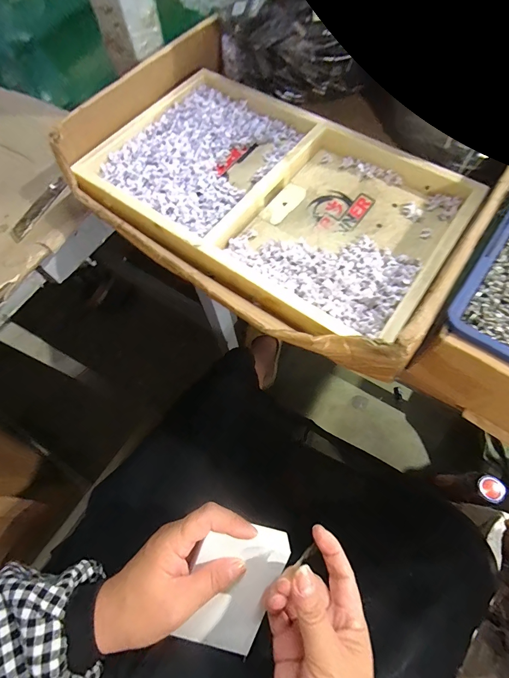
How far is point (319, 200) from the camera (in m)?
0.279
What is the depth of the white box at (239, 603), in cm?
26.7
